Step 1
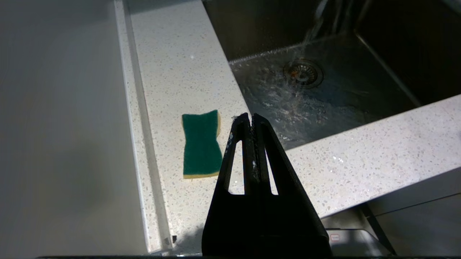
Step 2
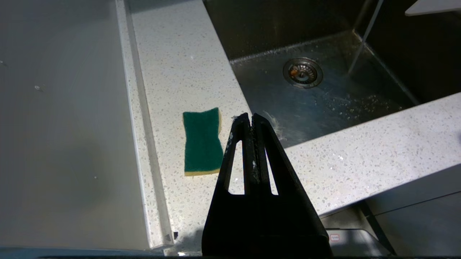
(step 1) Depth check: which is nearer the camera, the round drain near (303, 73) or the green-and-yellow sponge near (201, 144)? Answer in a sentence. The green-and-yellow sponge is nearer.
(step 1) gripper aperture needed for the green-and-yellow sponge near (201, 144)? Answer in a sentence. I'd put it at 0.049 m.
